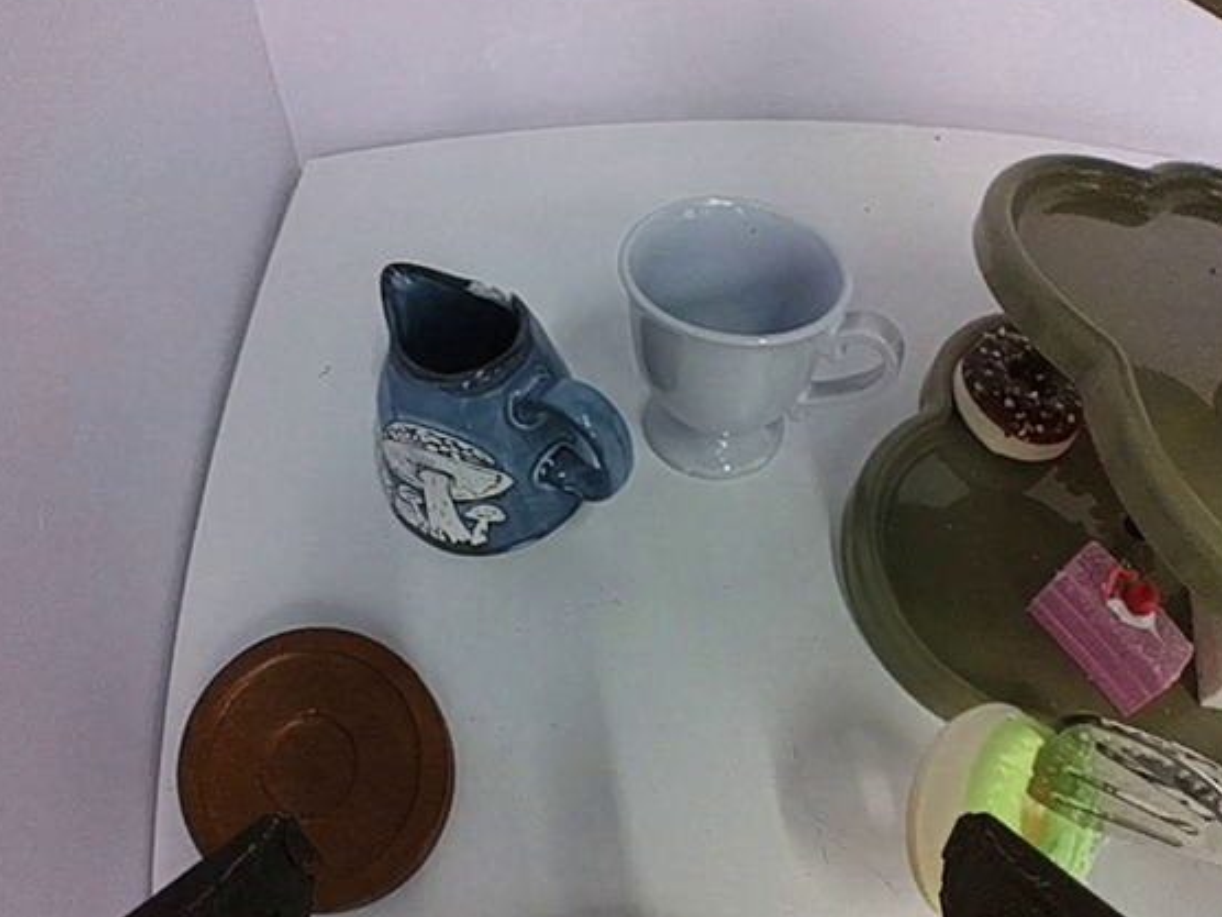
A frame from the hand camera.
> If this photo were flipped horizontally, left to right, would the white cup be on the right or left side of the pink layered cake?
right
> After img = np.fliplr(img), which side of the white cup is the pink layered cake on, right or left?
left
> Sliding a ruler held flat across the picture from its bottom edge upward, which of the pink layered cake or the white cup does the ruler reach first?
the pink layered cake
